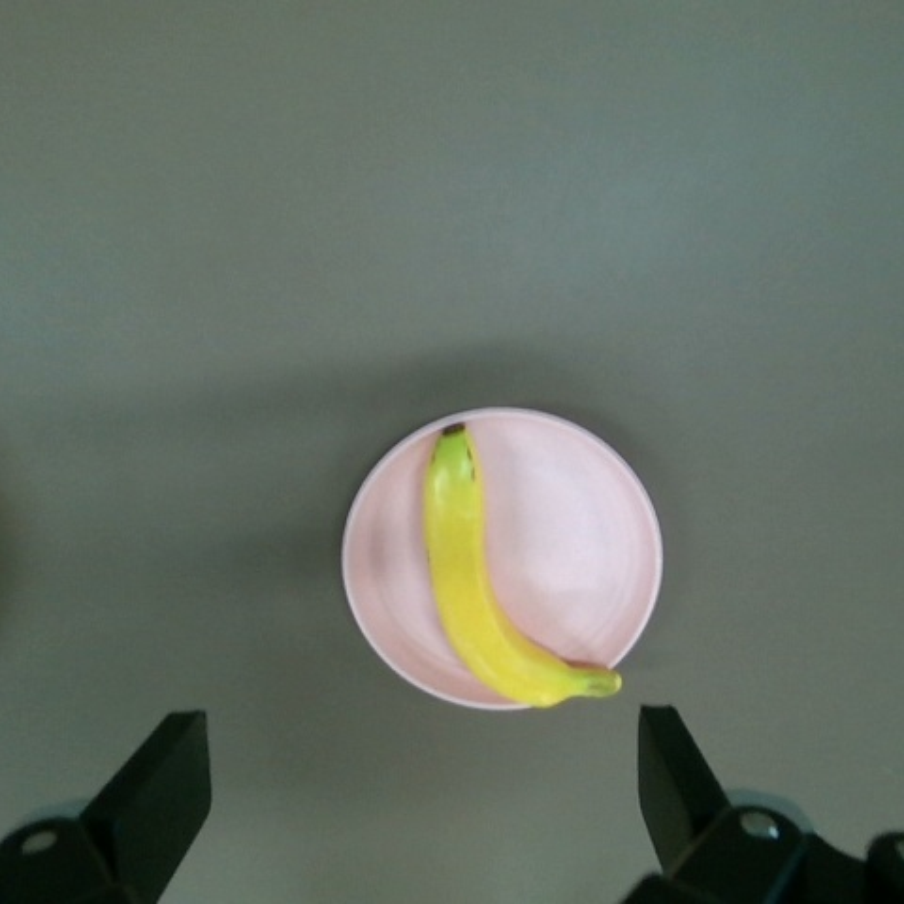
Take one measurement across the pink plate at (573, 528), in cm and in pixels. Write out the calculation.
Physical span ≈ 19.6 cm
Opposite edges: (357, 622), (641, 487)
Span in pixels = √((641 − 357)² + (622 − 487)²) = 314 px
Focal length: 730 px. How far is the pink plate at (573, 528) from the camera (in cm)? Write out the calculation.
Distance = focal length × physical span / span in pixels = 730 × 19.6 / 314 = 45.6 cm
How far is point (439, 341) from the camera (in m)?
0.444
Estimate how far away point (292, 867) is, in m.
0.534
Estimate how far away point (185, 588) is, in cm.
48.7
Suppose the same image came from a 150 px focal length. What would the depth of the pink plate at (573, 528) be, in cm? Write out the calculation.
Distance = focal length × physical span / span in pixels = 150 × 19.6 / 314 = 9.4 cm
